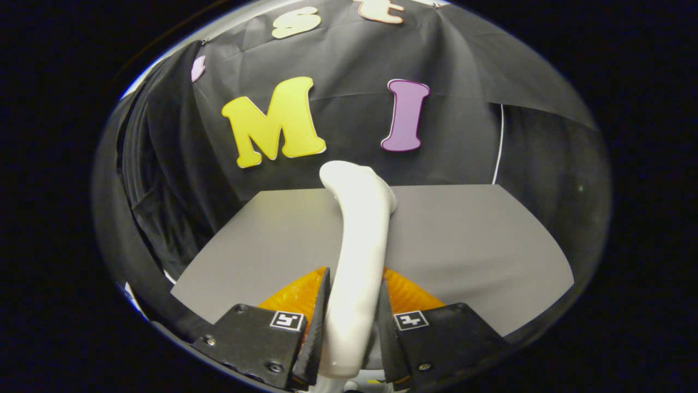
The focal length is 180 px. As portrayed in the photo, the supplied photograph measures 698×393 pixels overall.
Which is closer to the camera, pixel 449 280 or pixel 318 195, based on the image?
pixel 449 280

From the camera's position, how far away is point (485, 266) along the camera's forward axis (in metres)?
0.116

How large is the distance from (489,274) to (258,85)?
2.453 feet

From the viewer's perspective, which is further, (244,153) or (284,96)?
(244,153)

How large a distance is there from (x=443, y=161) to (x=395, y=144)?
19.8 cm

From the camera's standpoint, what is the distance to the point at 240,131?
481mm

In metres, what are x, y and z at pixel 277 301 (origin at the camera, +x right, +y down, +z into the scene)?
(-0.045, 0.068, 0.079)

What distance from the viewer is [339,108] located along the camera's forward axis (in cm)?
48.0

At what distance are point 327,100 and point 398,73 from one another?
0.257 meters

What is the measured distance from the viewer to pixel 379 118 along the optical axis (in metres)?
0.508

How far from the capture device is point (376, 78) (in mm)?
420

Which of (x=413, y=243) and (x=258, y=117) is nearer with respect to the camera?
(x=413, y=243)

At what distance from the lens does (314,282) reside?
0.109 meters

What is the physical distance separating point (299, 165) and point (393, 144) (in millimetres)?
337

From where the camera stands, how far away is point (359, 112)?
0.491 meters

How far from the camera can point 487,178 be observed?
1.648 ft

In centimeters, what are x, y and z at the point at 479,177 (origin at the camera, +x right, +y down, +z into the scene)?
(46.4, -9.5, 52.2)

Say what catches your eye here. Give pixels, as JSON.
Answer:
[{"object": "garment steamer", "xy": [357, 245]}]
